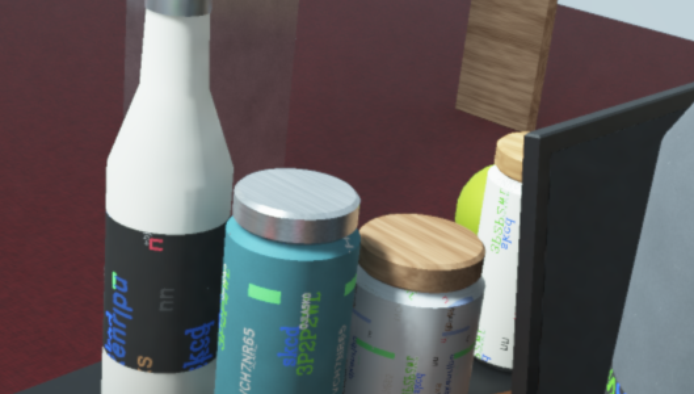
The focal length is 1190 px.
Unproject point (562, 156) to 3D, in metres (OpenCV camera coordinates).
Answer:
(0.091, -0.017, 0.505)

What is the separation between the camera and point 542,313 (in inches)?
20.44

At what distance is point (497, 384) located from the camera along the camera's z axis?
684mm

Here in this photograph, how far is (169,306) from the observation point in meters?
0.566

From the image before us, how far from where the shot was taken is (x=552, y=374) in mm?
537

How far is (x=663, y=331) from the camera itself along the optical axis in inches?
14.15

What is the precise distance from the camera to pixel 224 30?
1860 millimetres

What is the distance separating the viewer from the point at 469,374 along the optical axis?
0.584m

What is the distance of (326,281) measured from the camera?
517 mm

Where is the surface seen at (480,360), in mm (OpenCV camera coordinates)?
(79, 97, 702)

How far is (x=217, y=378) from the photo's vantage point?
1.821ft
